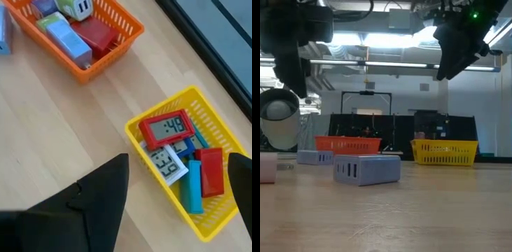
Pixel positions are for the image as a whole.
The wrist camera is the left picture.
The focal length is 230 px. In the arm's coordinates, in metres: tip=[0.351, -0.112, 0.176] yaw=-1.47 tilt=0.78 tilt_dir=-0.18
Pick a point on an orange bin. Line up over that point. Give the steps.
Orange bin: at (78, 29)
Where the gripper would land: (127, 194)
Error right in the picture ≈ -0.084 m
Error up in the picture ≈ 0.213 m
Picture right, in the arm's axes = (cos(yaw), sin(yaw)) = (cos(-1.47), sin(-1.47)) = (0.101, -0.995)
Picture up, in the arm's axes = (-sin(yaw), cos(yaw)) = (0.995, 0.101)
Move = error right × picture right + error up × picture up = -0.084 × (0.101, -0.995) + 0.213 × (0.995, 0.101) = (0.203, 0.105) m
Goal = tip + move = (0.351, -0.112) + (0.203, 0.105) = (0.554, -0.007) m
Length of the move = √(0.203² + 0.105²) = 0.229 m
Already lined up (within 0.02 m)? 0.229 ≥ 0.02, so no
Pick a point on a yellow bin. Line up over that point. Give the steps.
Yellow bin: at (182, 164)
Where the gripper would land: (127, 194)
Error right in the picture ≈ 0.059 m
Error up in the picture ≈ 0.033 m
Picture right, in the arm's axes = (cos(yaw), sin(yaw)) = (cos(-1.47), sin(-1.47)) = (0.101, -0.995)
Picture up, in the arm's axes = (-sin(yaw), cos(yaw)) = (0.995, 0.101)
Move = error right × picture right + error up × picture up = 0.059 × (0.101, -0.995) + 0.033 × (0.995, 0.101) = (0.039, -0.055) m
Goal = tip + move = (0.351, -0.112) + (0.039, -0.055) = (0.390, -0.167) m
Length of the move = √(0.039² + (-0.055)²) = 0.067 m
Already lined up (within 0.02 m)? 0.067 ≥ 0.02, so no
